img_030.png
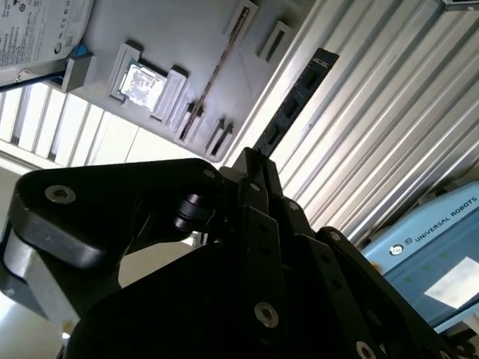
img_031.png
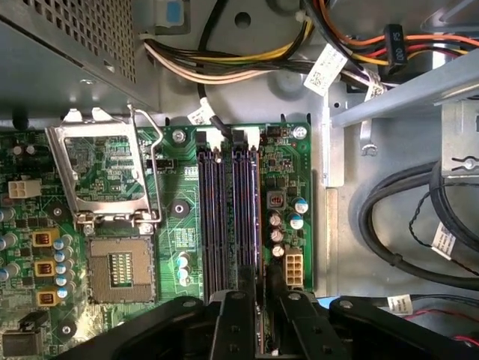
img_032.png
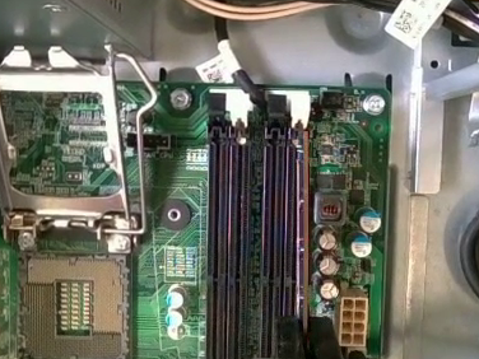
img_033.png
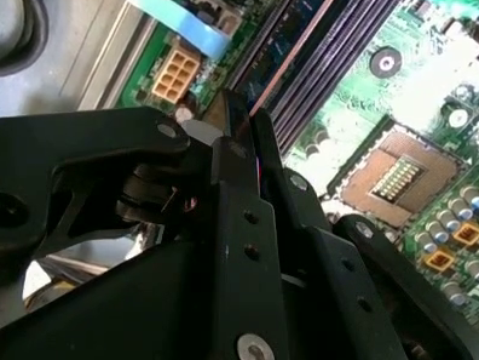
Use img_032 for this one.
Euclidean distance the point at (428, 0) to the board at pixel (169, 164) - 4 in
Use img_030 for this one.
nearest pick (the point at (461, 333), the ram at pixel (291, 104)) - the ram at pixel (291, 104)
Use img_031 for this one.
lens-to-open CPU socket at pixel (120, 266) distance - 7 in
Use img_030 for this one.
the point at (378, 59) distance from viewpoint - 12 in
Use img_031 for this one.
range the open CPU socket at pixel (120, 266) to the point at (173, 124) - 4 in
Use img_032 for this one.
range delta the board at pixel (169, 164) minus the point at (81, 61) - 1 in
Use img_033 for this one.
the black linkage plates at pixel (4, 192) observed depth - 3 in
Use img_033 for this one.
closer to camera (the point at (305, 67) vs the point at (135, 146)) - the point at (135, 146)
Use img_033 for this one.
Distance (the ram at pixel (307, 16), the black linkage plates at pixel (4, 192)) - 5 in
